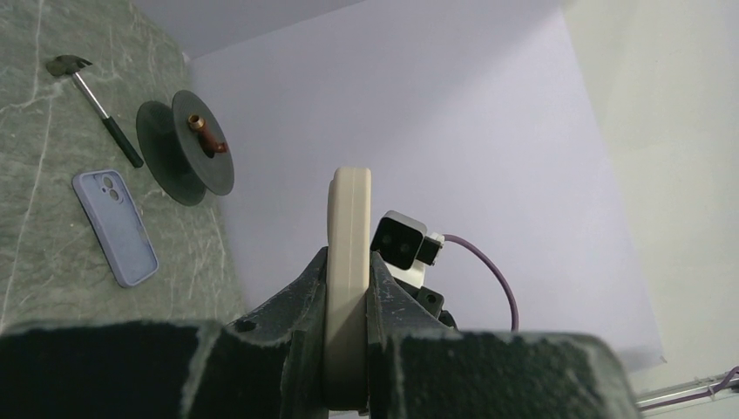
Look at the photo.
The camera is separated from point column 656, row 32 by 35 inches.
From the camera's viewpoint, the closer of point column 672, row 300 and point column 47, row 140 is point column 47, row 140.
Between point column 87, row 306 and point column 586, row 75, the one lying at greater depth is point column 586, row 75.
The distance between the lens and point column 554, row 260 is 33 inches.
In this image, the depth of point column 284, row 154 is roughly 34 inches.
